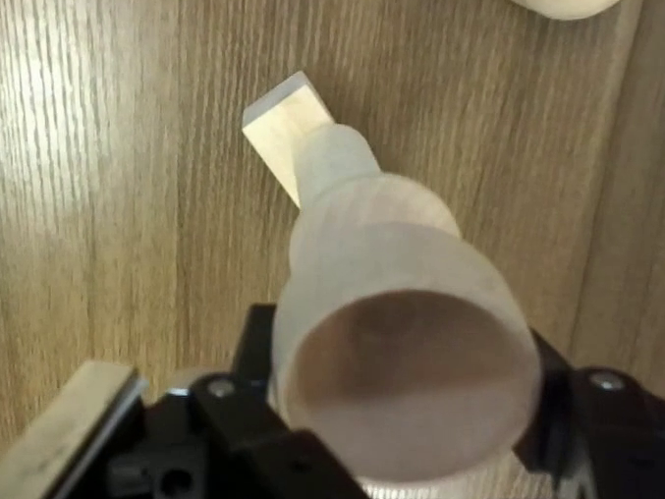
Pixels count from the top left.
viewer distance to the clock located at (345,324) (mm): Not found.
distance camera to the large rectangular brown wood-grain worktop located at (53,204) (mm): 308
